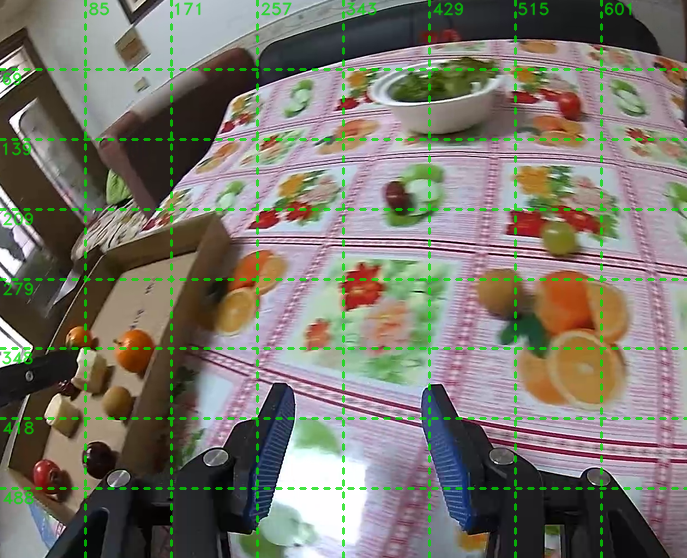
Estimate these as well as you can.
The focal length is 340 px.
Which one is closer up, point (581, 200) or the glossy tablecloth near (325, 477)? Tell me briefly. The glossy tablecloth near (325, 477), it seems.
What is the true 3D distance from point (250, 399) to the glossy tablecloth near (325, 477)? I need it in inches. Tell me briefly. Close to 2.9 in.
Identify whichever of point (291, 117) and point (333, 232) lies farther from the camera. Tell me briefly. Looks like point (291, 117).
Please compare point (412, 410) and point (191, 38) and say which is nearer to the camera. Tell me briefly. That would be point (412, 410).
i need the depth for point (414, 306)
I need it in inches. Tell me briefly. Approximately 8.2 in.
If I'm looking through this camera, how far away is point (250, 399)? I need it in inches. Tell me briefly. Its depth is about 8.0 in.
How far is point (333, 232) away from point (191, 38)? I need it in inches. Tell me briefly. Roughly 87.8 in.
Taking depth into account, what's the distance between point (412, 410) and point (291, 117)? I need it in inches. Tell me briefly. The distance is about 19.0 in.
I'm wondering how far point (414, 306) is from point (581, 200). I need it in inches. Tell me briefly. Close to 6.4 in.
